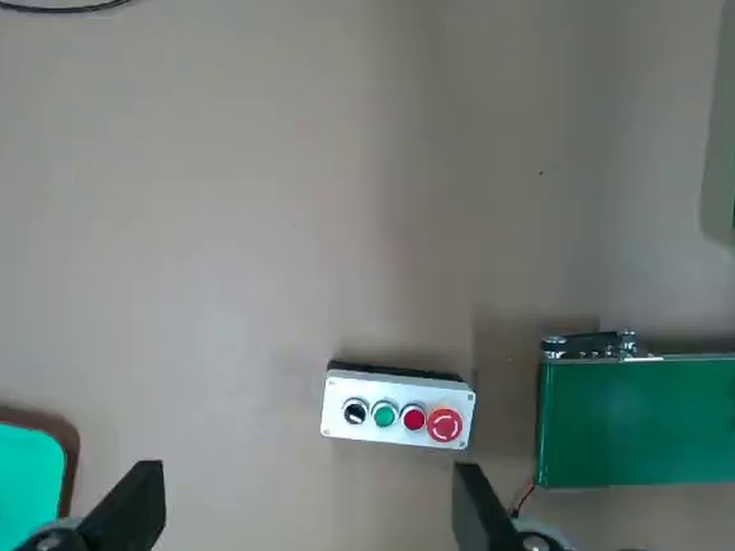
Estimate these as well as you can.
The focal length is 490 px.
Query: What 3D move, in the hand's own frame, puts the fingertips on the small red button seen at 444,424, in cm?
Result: Right 12 cm, down 12 cm and forward 37 cm.
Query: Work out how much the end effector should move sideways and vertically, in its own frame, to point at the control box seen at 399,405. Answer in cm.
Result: Right 7 cm and down 11 cm.
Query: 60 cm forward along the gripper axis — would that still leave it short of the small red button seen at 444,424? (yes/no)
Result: No.
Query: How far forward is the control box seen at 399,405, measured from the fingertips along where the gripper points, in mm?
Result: Approximately 389 mm.
